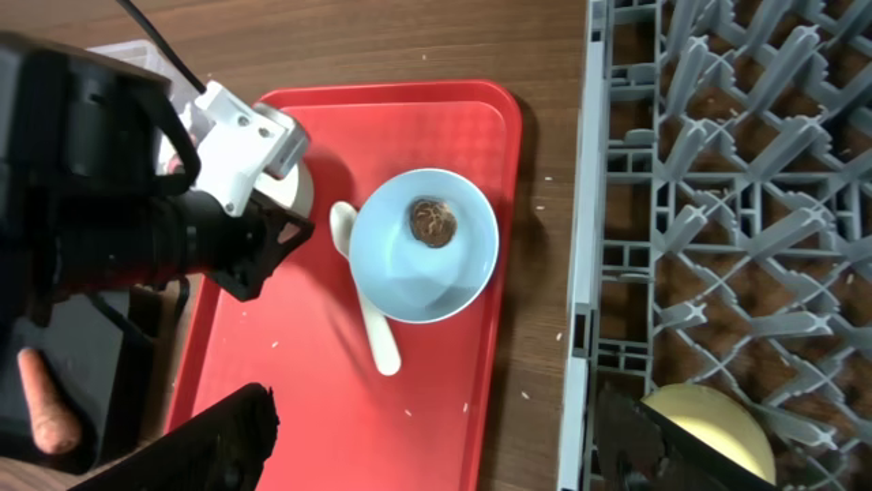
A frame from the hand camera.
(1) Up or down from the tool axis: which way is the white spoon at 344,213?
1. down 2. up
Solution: 1
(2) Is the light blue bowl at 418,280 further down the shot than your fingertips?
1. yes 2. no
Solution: 2
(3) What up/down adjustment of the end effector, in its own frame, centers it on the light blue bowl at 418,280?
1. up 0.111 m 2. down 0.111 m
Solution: 2
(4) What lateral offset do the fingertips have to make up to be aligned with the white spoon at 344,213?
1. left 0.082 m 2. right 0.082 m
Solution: 1
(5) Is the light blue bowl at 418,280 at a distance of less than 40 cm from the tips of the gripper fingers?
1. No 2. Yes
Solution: 2
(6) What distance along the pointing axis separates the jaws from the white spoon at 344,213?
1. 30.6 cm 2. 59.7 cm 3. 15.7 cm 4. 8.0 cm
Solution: 1
